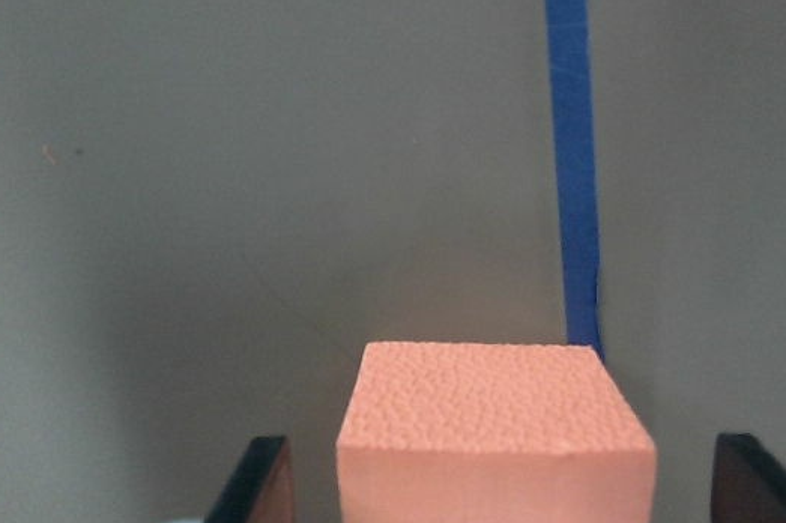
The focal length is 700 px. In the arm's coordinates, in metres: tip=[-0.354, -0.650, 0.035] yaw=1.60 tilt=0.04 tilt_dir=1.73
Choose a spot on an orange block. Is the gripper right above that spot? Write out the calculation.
Orange block: at (495, 465)
Going straight down, the gripper lands at: (500, 453)
Error right in the image ≈ -0.004 m
Error up in the image ≈ 0.011 m
Image right, in the arm's axes = (cos(yaw), sin(yaw)) = (cos(1.60), sin(1.60)) = (-0.029, 1.000)
Image up, in the arm's axes = (-sin(yaw), cos(yaw)) = (-1.000, -0.029)
Move = error right × image right + error up × image up = -0.004 × (-0.029, 1.000) + 0.011 × (-1.000, -0.029) = (-0.011, -0.004) m
New position = tip + move = (-0.354, -0.650) + (-0.011, -0.004) = (-0.365, -0.654) m
Distance to move = √((-0.011)² + (-0.004)²) = 0.012 m
Lined up (within 0.02 m)? 0.012 < 0.02, so yes
